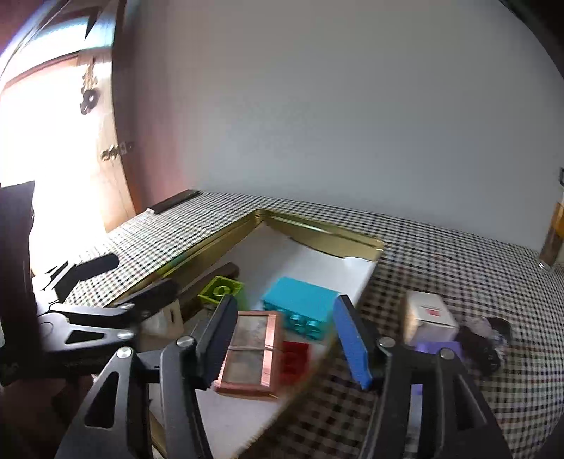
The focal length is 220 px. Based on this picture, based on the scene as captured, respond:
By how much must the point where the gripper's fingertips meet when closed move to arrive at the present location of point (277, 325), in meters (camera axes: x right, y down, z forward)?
(-0.006, 0.026, 0.025)

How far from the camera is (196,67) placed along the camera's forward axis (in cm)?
43.3

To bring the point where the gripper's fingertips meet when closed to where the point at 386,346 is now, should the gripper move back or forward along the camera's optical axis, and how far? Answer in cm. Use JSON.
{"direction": "back", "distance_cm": 5.9}

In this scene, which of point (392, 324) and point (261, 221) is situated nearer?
point (392, 324)

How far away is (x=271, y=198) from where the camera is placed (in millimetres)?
504

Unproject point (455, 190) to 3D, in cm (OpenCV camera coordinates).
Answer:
(32.8, -9.9, 31.3)

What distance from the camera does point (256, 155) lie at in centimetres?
49.9

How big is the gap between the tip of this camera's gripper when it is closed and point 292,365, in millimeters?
54

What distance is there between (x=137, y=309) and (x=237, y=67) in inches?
21.71

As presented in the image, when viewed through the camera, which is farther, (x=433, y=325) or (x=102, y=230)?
(x=102, y=230)

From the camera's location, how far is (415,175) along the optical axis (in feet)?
1.14

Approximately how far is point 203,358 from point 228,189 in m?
0.58

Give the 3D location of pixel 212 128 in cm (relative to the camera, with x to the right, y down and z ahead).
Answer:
(-20.0, -31.5, 51.8)

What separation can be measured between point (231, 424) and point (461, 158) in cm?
49.5

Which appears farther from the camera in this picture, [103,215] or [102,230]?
[102,230]

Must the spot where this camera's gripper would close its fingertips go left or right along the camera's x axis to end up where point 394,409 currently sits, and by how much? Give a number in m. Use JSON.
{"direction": "right", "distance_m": 0.030}

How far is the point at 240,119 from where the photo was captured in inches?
18.39

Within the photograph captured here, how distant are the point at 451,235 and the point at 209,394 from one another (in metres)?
0.45

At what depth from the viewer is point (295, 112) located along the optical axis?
1.308 ft

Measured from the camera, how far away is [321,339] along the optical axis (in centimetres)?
17.3

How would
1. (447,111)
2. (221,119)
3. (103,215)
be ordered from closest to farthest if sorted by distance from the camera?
(447,111), (221,119), (103,215)

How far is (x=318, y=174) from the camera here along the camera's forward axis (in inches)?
17.72

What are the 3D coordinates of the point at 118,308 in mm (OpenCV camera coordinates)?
(-96, 37, 93)

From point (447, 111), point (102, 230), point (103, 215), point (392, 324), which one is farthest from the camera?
point (102, 230)

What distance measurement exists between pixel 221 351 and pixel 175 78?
2.526 feet

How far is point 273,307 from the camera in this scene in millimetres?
188

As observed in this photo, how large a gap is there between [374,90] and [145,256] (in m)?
0.51
